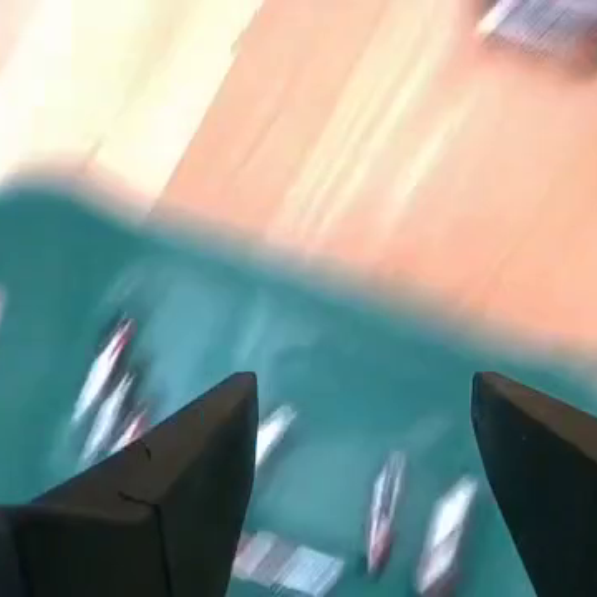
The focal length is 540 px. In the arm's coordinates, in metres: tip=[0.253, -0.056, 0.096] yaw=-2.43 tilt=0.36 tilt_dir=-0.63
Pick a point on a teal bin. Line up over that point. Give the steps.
Teal bin: at (355, 357)
Where the gripper would land: (364, 351)
Gap right in the image ≈ -0.003 m
Gap up in the image ≈ -0.002 m
Image right, in the arm's axes = (cos(yaw), sin(yaw)) = (cos(-2.43), sin(-2.43)) = (-0.757, -0.653)
Image up, in the arm's axes = (-sin(yaw), cos(yaw)) = (0.653, -0.757)
Move = gap right × image right + gap up × image up = -0.003 × (-0.757, -0.653) + (-0.002) × (0.653, -0.757) = (0.001, 0.003) m
Goal = tip + move = (0.253, -0.056) + (0.001, 0.003) = (0.254, -0.053) m
Distance to move = √(0.001² + 0.003²) = 0.003 m
Lined up already (within 0.02 m)? 0.003 < 0.02, so yes
